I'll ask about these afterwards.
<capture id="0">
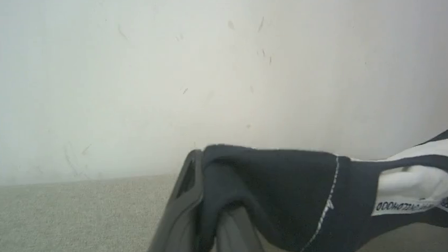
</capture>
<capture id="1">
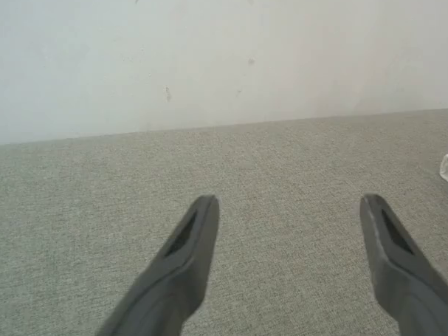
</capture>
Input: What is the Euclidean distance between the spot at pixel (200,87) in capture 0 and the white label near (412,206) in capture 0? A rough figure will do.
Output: ~436 millimetres
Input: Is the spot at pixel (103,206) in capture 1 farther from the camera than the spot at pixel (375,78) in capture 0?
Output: No
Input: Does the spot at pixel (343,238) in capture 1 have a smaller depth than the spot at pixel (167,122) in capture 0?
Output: Yes
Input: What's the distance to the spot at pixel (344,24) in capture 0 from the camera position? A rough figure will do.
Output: ~570 millimetres
